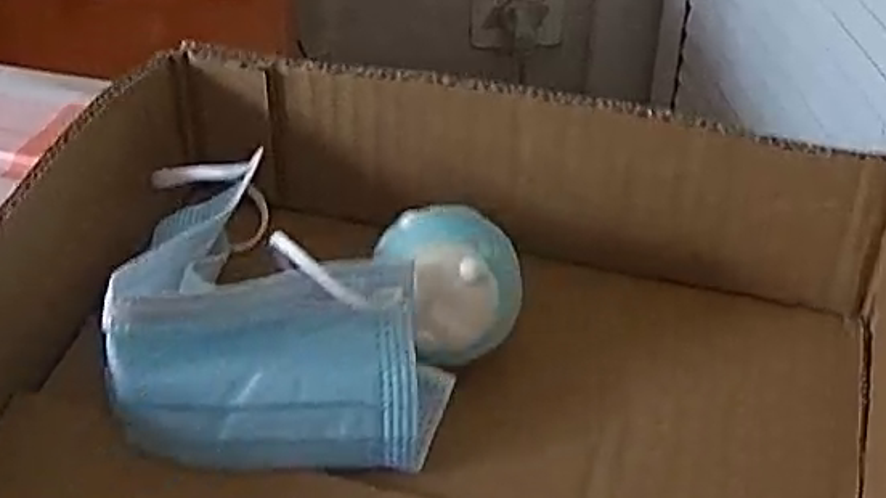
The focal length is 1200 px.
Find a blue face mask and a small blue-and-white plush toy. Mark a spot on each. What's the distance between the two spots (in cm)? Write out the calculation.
Blue face mask: pixel (262, 367), depth ≈ 31.0 cm
Small blue-and-white plush toy: pixel (463, 286), depth ≈ 33.3 cm
Difference in the image plane ≈ 5.6 cm
Depth difference = 33.3 - 31.0 = 2.3 cm
Distance = √(difference in the image plane² + depth difference²) = √(5.6² + 2.3²) = 6.1 cm
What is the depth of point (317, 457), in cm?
31.9
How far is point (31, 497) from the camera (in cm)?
30.4
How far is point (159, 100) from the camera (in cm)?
38.3
